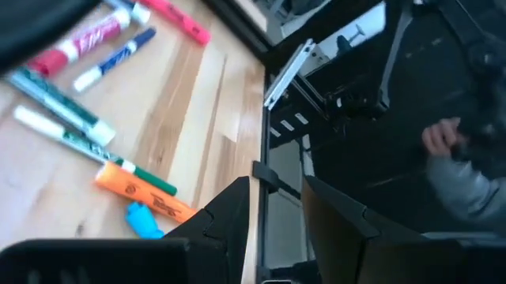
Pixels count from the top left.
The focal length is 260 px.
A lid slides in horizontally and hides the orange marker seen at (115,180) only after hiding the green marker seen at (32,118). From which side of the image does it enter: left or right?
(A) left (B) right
A
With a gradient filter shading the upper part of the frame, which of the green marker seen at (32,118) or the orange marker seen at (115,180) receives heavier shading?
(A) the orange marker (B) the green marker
B
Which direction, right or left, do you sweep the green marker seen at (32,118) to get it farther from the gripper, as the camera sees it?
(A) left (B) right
A
